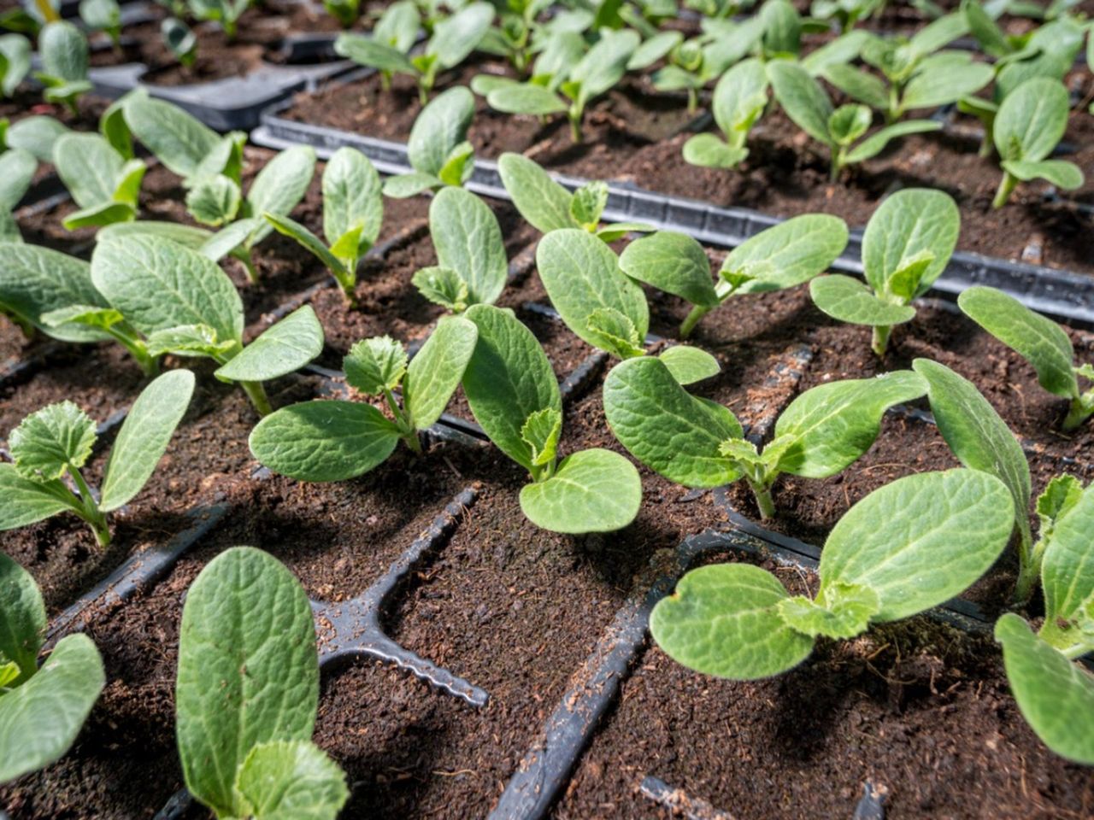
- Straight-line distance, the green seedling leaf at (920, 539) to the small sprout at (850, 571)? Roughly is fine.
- Straight line: 17 millimetres.
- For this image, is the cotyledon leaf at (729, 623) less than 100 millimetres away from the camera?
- No.
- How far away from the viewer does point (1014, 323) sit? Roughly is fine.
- 309 millimetres.
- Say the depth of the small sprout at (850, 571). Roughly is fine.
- That's 258 millimetres.
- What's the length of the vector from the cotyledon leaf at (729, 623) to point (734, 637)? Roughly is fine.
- Looks like 4 millimetres.
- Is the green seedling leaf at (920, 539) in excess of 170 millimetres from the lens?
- Yes.
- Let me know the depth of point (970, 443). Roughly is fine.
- Looks like 264 millimetres.
